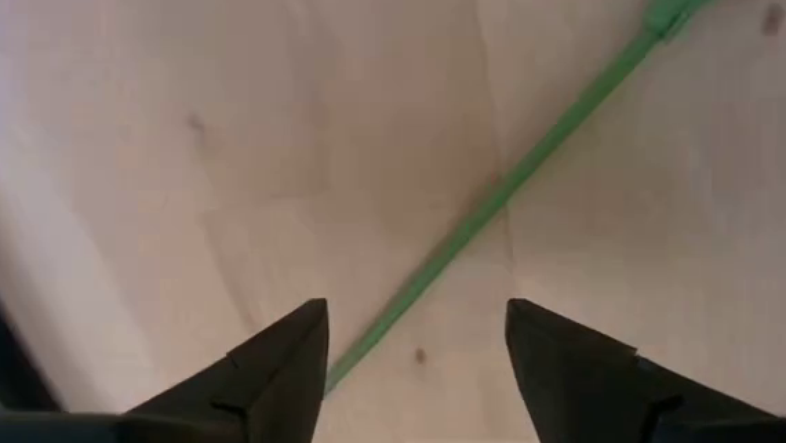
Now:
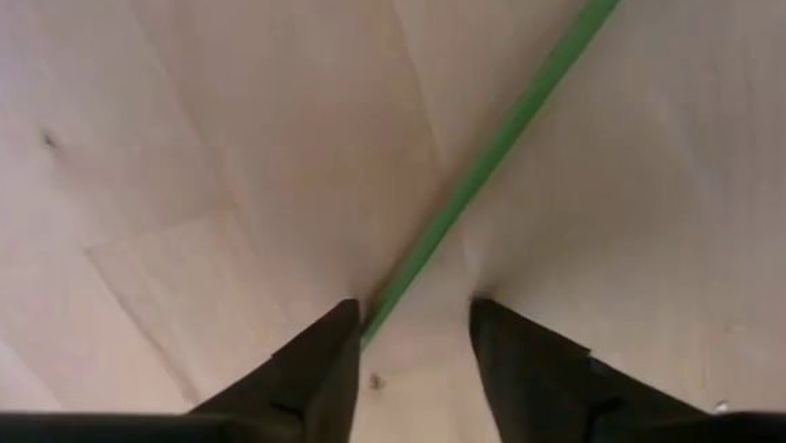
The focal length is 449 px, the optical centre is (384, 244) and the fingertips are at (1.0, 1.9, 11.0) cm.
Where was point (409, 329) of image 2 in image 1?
[449, 308]
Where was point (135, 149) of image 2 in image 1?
[258, 138]
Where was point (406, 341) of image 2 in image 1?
[445, 320]
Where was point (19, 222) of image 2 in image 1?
[156, 186]
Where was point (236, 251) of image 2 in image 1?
[319, 227]
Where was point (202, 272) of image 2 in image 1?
[288, 242]
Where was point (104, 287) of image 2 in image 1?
[208, 248]
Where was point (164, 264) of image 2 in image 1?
[260, 233]
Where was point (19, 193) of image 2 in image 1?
[163, 162]
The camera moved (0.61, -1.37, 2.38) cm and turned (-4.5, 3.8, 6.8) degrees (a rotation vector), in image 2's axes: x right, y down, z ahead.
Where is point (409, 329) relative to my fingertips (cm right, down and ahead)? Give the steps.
Match in image 1: (449, 308)
Lens distortion: small
Without the rotation = (449, 308) rotated by (4.5, -3.8, -6.8) degrees = (423, 266)
Shift in y = 266 - 329 = -63 px
Pixels from centre = 266 - 244 = 22 px
Depth = (focal length * move down - pixels from centre * move ahead) / shift = (449 * (-1.37) - 22 * 2.38) / (-63) = (-615.13 - 52.36) / (-63) = -667.49 / (-63) = 10.6 cm
Right of the camera = (x - centre x) * depth / focal length = (409 - 384) * 10.6 / 449 = 0.6 cm
Down from the camera = (y - centre y) * depth / focal length = (329 - 244) * 10.6 / 449 = 2.0 cm
Offset = (right, down, depth) - fingertips = (0.6, 2.0, 10.6) - (1.0, 1.9, 11.0) = (-0.4, 0.1, -0.4) cm
Between the fingers? yes
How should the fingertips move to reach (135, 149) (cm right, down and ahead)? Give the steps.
Match in image 1: (258, 138)
Lens distortion: small
Without the rotation = (258, 138) rotated by (4.5, -3.8, -6.8) degrees = (208, 116)
Shift in x = 208 - 135 = 73 px
Pixels from centre = 208 - 384 = -176 px
Depth = (focal length * move right - pixels from centre * move ahead) / shift = (449 * 0.61 - (-176) * 2.38) / 73 = (273.89 - (-418.88)) / 73 = 692.77 / 73 = 9.5 cm
Right of the camera = (x - centre x) * depth / focal length = (135 - 384) * 9.5 / 449 = -5.3 cm
Down from the camera = (y - centre y) * depth / focal length = (149 - 244) * 9.5 / 449 = -2.0 cm
Offset = (right, down, depth) - fingertips = (-5.3, -2.0, 9.5) - (1.0, 1.9, 11.0) = (-6.3, -3.9, -1.5) cm
Between the fingers? no
